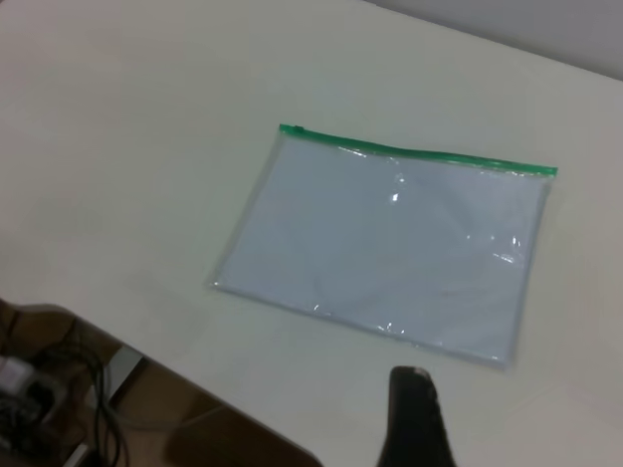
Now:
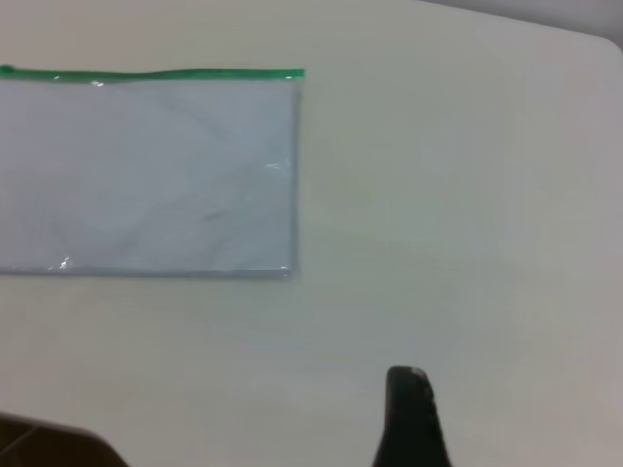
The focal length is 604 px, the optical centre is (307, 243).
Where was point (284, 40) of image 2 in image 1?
[545, 134]
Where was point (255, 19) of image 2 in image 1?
[521, 110]
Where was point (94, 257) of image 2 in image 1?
[339, 308]
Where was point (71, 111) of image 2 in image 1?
[343, 175]
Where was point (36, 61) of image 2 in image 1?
[324, 126]
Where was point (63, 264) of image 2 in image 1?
[315, 308]
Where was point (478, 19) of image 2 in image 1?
out of view
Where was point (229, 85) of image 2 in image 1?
[483, 172]
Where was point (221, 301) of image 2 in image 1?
[436, 375]
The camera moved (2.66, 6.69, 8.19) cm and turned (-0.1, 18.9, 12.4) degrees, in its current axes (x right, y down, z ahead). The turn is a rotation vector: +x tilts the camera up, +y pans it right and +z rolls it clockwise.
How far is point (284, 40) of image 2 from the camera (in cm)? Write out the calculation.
Same point in image 1: (545, 134)
Lens distortion: small
With the camera's turn undone = (545, 134) rotated by (0.1, -18.9, -12.4) degrees = (309, 115)
Parallax in y = 115 - 40 = 75 px
Pixels from centre = 115 - 243 = -128 px
Depth = (focal length * move down - pixels from centre * move ahead) / parallax = (604 * 6.69 - (-128) * 8.19) / 75 = (4040.76 - (-1048.32)) / 75 = 5089.08 / 75 = 67.9 cm
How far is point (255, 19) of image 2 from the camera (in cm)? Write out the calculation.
Same point in image 1: (521, 110)
Lens distortion: small
With the camera's turn undone = (521, 110) rotated by (0.1, -18.9, -12.4) degrees = (284, 96)
Parallax in y = 96 - 19 = 77 px
Pixels from centre = 96 - 243 = -147 px
Depth = (focal length * move down - pixels from centre * move ahead) / parallax = (604 * 6.69 - (-147) * 8.19) / 77 = (4040.76 - (-1203.93)) / 77 = 5244.69 / 77 = 68.1 cm
